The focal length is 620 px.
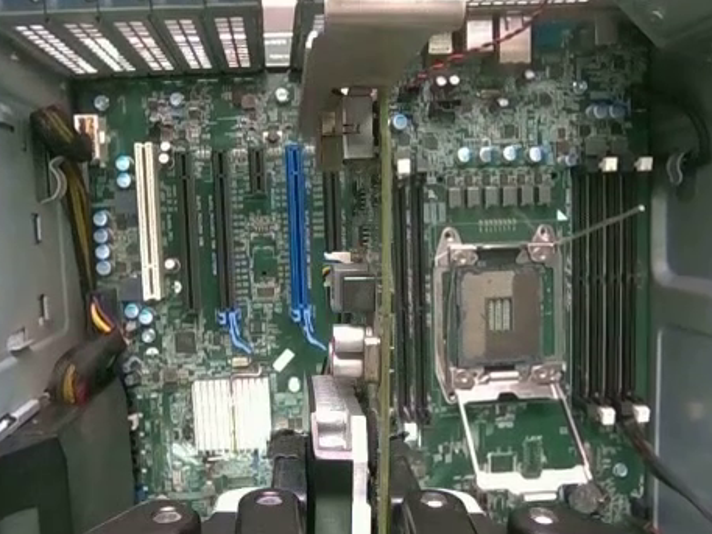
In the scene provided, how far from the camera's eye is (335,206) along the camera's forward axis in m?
0.348

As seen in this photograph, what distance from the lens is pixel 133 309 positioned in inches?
13.19

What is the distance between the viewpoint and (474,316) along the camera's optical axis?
14.32 inches

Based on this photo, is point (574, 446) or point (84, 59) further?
point (574, 446)

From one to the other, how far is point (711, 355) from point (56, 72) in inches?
14.59

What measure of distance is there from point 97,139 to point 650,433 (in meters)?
0.360

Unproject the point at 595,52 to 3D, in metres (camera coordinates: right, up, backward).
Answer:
(0.137, 0.123, -0.362)

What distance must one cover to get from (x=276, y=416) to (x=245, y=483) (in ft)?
0.146

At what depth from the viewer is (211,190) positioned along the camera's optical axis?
13.42 inches

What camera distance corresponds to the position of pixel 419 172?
1.123 ft

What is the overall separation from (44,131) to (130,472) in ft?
0.606

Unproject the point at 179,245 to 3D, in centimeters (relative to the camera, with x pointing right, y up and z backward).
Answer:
(-9.9, 1.2, -34.0)

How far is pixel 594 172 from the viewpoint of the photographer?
1.174 ft

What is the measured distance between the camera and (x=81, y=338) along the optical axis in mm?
327

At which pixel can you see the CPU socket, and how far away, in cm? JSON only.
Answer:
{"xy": [491, 316], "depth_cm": 36.5}

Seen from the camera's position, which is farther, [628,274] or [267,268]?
[628,274]

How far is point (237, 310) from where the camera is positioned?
1.136 feet

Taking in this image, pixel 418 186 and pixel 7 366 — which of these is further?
pixel 418 186

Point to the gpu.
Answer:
(359, 277)
